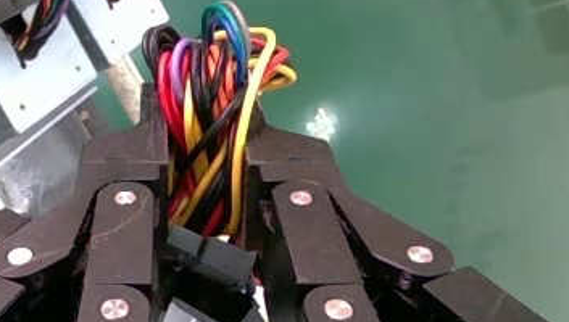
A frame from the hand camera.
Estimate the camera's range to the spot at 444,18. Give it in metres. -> 3.998 metres
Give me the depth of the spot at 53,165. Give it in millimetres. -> 612 millimetres
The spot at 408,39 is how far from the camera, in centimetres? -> 358.1 centimetres
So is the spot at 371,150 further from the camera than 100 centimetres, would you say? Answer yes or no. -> yes
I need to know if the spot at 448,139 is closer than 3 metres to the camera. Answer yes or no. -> no
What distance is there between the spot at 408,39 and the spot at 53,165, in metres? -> 3.135 metres
